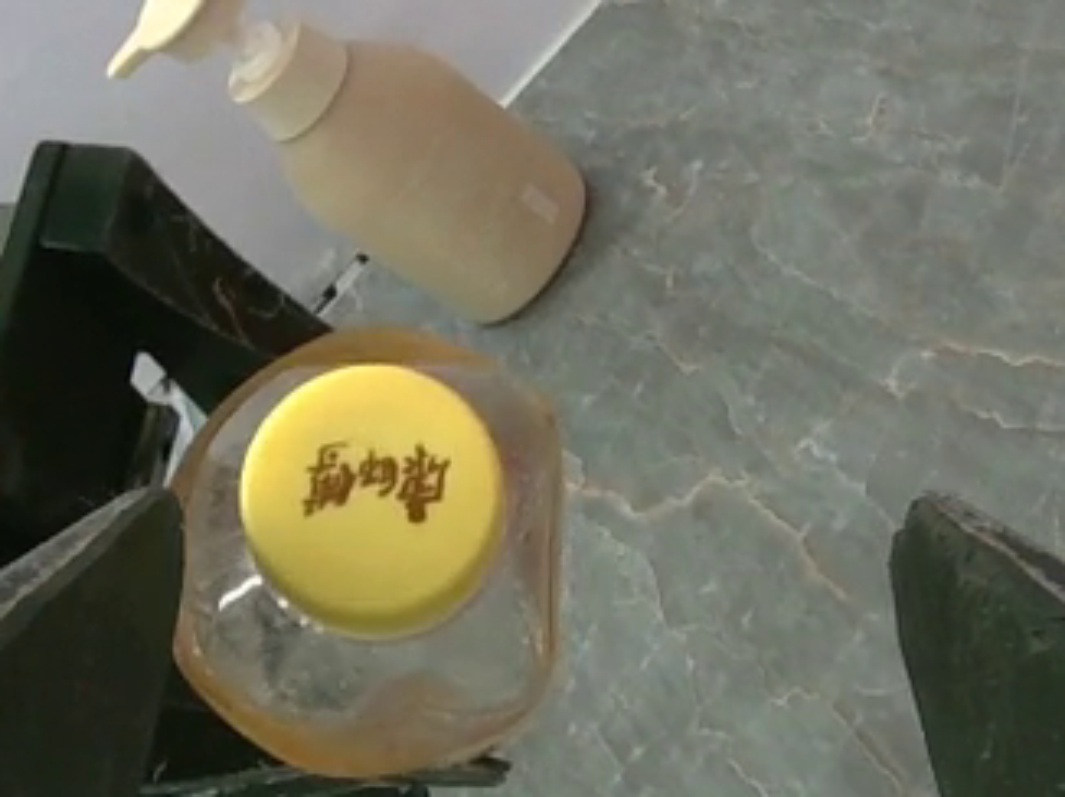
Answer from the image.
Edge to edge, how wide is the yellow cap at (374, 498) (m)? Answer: 0.030 metres
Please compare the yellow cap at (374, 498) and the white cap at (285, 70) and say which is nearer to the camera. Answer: the yellow cap
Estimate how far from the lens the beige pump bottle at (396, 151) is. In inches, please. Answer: 20.3 inches
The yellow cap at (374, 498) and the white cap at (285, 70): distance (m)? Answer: 0.378 metres
